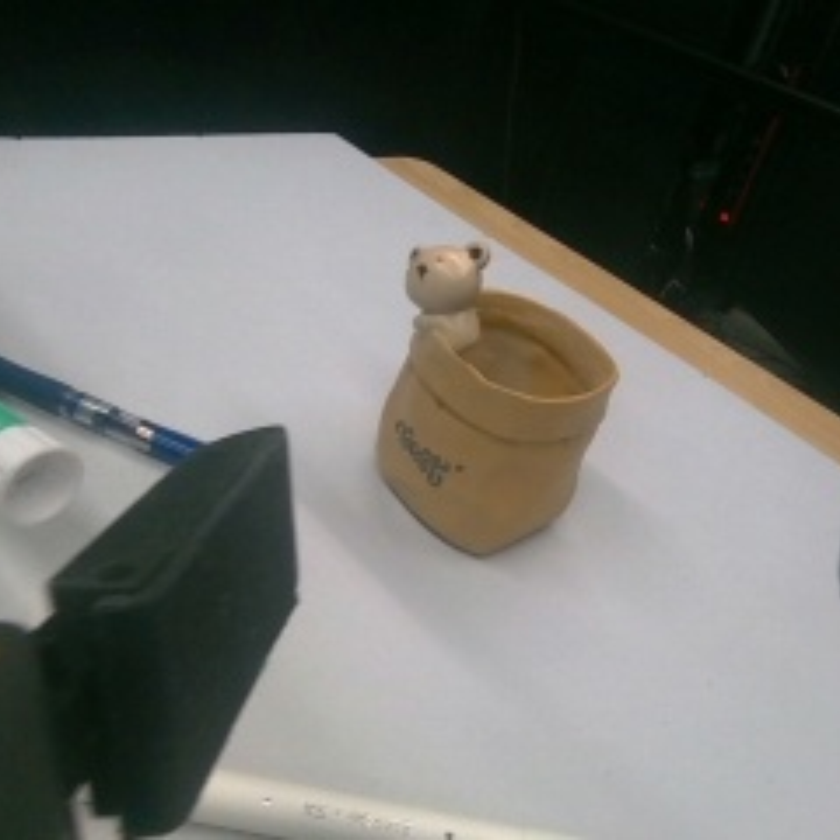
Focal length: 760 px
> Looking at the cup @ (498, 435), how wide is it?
Approximately 7.9 cm.
